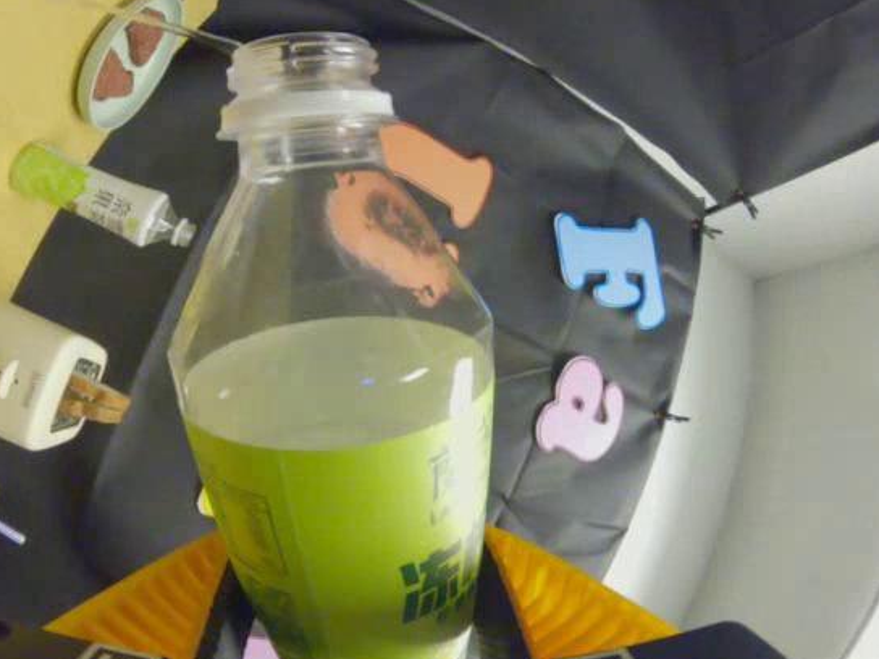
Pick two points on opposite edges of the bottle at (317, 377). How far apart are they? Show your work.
Real size ≈ 5.8 cm
Opposite edges: (173, 377), (492, 377)
Apparent size = 492 - 173 = 319 px
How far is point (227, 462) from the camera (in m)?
0.087
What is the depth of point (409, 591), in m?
0.093
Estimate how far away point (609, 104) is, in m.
1.052
